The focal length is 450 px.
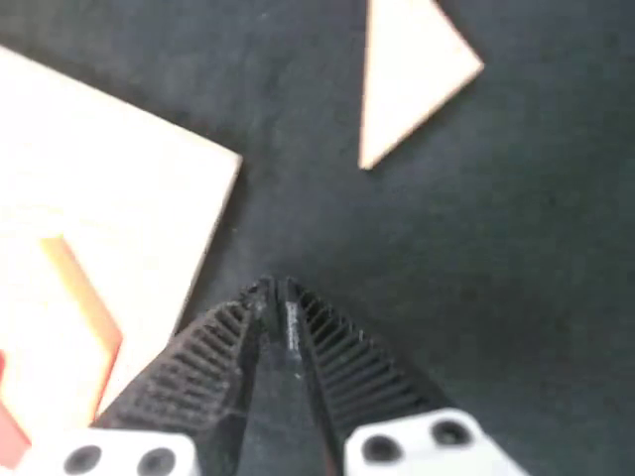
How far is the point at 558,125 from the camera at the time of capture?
11.0 cm

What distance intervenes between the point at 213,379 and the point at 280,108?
0.209 ft

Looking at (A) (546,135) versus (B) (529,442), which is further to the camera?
(B) (529,442)

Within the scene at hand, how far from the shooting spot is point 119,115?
0.11 meters

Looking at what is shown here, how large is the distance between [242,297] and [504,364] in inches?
2.99

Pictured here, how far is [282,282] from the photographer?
0.12 m

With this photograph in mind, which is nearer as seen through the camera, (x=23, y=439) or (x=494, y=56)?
(x=494, y=56)

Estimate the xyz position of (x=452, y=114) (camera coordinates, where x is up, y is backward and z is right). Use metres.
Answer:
(0.028, -0.110, 0.034)

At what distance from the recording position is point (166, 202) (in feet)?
0.38

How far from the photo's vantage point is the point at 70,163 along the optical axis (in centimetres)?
11.4

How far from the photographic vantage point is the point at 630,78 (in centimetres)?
10.7

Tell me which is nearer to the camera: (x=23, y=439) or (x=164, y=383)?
(x=164, y=383)

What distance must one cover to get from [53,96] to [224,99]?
41mm

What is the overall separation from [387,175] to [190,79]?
0.175 feet

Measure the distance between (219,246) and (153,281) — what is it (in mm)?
21

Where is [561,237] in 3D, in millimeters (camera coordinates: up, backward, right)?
(-2, -118, 65)

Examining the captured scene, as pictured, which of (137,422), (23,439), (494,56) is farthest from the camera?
(23,439)

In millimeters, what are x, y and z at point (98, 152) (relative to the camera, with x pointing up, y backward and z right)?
(20, -113, -53)

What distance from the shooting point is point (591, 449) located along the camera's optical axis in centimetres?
13.6

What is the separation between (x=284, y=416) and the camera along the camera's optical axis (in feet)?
0.44

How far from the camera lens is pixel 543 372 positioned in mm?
129

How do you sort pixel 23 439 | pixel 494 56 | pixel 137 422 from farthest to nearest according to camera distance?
pixel 23 439
pixel 494 56
pixel 137 422
